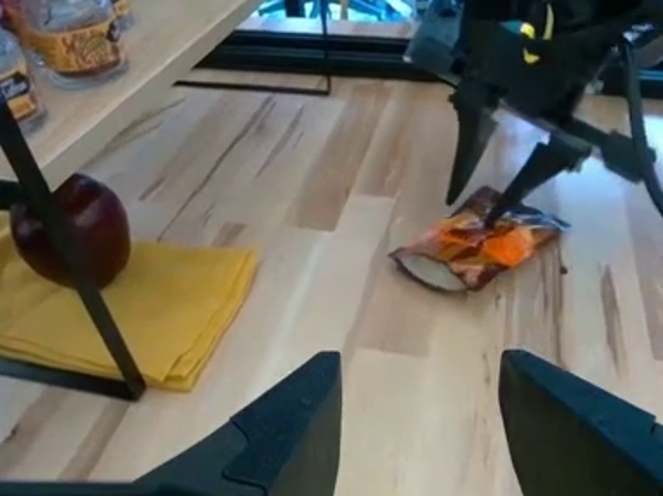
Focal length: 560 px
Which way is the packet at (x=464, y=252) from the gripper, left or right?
right
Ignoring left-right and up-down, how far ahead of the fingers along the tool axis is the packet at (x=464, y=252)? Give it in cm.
27.5
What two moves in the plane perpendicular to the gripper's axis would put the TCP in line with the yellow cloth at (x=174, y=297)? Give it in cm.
13.4 left; 7.9 down
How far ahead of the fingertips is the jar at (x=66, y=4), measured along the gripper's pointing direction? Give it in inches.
7.7
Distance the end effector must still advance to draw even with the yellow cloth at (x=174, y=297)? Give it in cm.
25.2
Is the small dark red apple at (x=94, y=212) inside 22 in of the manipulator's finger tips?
Yes
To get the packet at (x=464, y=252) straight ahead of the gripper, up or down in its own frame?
down
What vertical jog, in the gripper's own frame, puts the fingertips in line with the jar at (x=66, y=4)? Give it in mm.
91 up
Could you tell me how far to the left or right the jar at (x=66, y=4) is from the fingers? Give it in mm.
149 left
